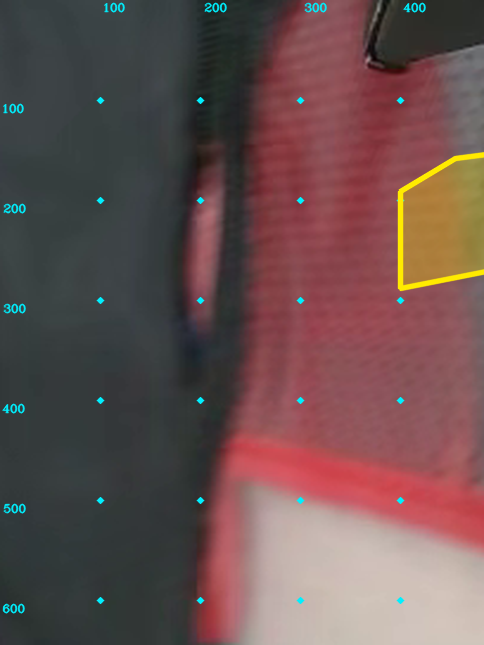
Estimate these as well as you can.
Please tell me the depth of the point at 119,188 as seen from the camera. 28.4 cm
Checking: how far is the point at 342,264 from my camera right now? 21.4 cm
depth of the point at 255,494 26.8 cm
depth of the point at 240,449 24.8 cm
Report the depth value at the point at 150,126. 27.0 cm
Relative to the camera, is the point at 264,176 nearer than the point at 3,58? yep
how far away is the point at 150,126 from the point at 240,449 9.3 cm
